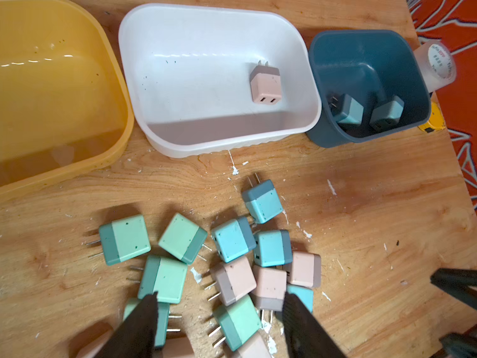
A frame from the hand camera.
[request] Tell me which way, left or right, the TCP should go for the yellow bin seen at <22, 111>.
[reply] left
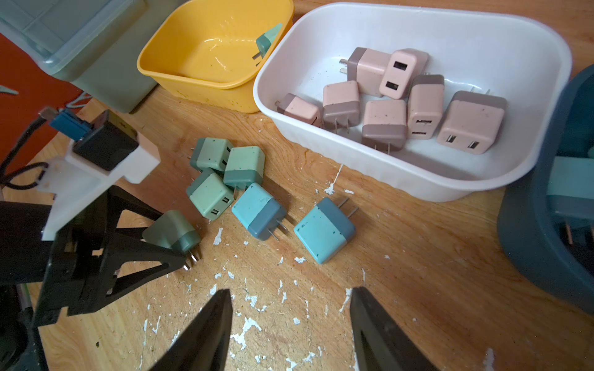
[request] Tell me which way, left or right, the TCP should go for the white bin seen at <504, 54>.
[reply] right
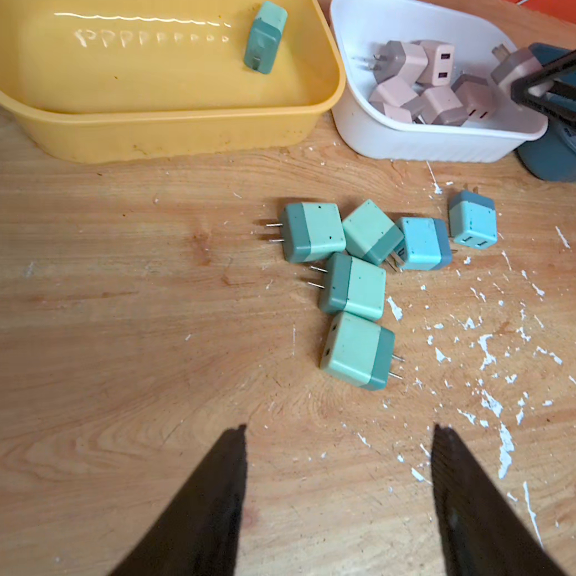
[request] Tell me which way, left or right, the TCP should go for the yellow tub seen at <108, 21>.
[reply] left
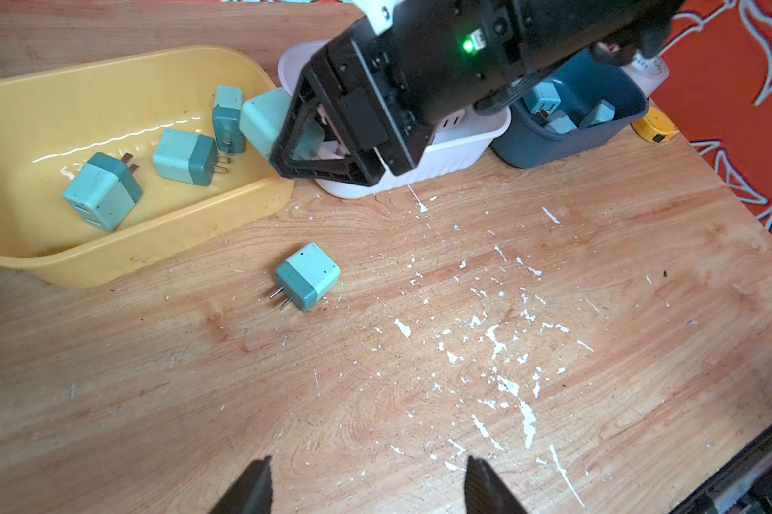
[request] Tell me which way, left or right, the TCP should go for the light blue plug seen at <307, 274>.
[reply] left
